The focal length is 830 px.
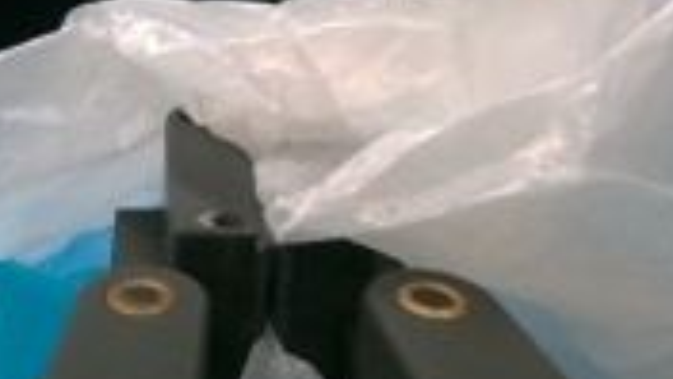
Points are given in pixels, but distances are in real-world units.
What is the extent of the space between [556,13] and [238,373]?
0.280 ft

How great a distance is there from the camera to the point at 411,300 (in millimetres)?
82

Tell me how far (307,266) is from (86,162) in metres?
0.061

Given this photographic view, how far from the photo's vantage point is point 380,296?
0.080m

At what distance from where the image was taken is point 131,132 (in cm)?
13.2

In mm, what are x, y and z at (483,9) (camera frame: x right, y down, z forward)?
(23, -29, 139)

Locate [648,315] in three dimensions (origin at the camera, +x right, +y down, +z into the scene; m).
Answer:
(0.037, 0.015, 0.116)

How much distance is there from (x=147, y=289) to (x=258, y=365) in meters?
0.017

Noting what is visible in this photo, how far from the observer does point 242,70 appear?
122mm

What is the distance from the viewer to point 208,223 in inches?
3.37

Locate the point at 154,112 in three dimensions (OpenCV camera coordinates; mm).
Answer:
(-29, -12, 131)

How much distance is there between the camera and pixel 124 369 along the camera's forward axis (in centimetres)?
6.6

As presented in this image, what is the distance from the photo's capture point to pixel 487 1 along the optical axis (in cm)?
14.0

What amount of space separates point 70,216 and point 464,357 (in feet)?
0.276

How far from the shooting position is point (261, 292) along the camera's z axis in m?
0.087

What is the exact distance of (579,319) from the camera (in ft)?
0.378
